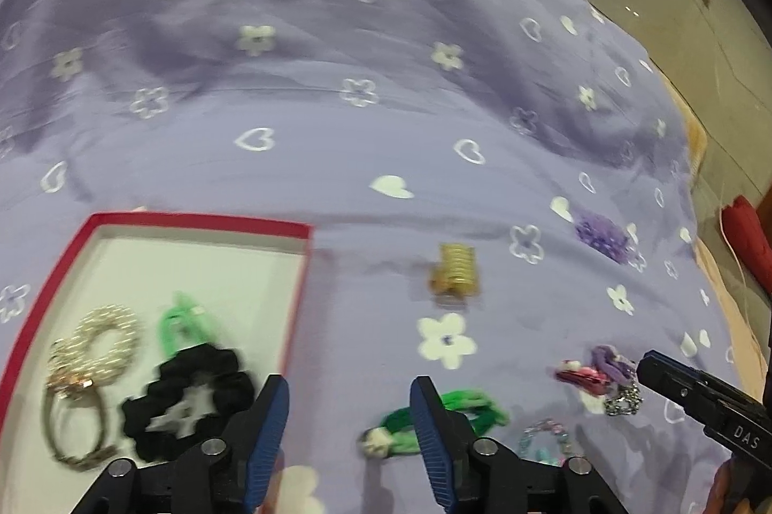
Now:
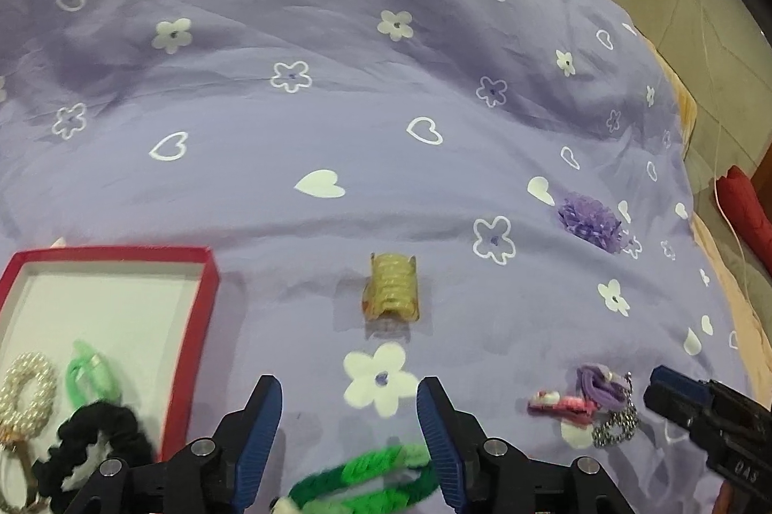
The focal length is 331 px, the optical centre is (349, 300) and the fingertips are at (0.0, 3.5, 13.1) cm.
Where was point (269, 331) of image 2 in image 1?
[356, 298]
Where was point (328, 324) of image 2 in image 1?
[404, 295]
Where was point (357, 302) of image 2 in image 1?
[425, 281]
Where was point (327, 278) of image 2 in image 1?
[403, 260]
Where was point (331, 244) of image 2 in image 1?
[404, 235]
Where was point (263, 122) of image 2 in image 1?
[337, 129]
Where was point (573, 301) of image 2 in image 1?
[588, 298]
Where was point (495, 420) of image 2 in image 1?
[529, 381]
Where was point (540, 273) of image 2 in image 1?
[562, 274]
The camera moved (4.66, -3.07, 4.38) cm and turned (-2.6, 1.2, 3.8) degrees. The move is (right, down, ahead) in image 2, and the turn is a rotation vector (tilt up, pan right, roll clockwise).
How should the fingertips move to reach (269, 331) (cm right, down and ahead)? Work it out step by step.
Match in image 1: (356, 298)
Lens distortion: small
Corrected for the turn = (356, 298) rotated by (2.6, -1.2, -3.8) degrees = (348, 283)
Parallax in x = 348 − 269 = 79 px
Pixels from centre = 348 − 349 = -1 px
Depth = (focal length × move right − pixels from centre × move ahead) / parallax = (331 × 4.66 − (-1) × 4.38) / 79 = (1542.46 − (-4.38)) / 79 = 1546.84 / 79 = 19.6 cm
Right of the camera = (x − centre x) × depth / focal length = (269 − 349) × 19.6 / 331 = -4.7 cm
Down from the camera = (y − centre y) × depth / focal length = (331 − 300) × 19.6 / 331 = 1.8 cm
From the fingertips = (right, down, depth) − fingertips = (-4.7, 1.8, 19.6) − (0.0, 3.5, 13.1) = (-4.7, -1.7, 6.5) cm
Would closing now pinch that exact spot? no
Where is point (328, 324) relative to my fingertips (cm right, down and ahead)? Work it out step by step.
Match in image 1: (404, 295)
Lens distortion: small
Corrected for the turn = (404, 295) rotated by (2.6, -1.2, -3.8) degrees = (396, 277)
Parallax in x = 396 − 328 = 68 px
Pixels from centre = 396 − 349 = 47 px
Depth = (focal length × move right − pixels from centre × move ahead) / parallax = (331 × 4.66 − 47 × 4.38) / 68 = (1542.46 − 205.86) / 68 = 1336.6 / 68 = 19.7 cm
Right of the camera = (x − centre x) × depth / focal length = (328 − 349) × 19.7 / 331 = -1.2 cm
Down from the camera = (y − centre y) × depth / focal length = (324 − 300) × 19.7 / 331 = 1.4 cm
From the fingertips = (right, down, depth) − fingertips = (-1.2, 1.4, 19.7) − (0.0, 3.5, 13.1) = (-1.2, -2.1, 6.6) cm
Would closing now pinch that exact spot? no
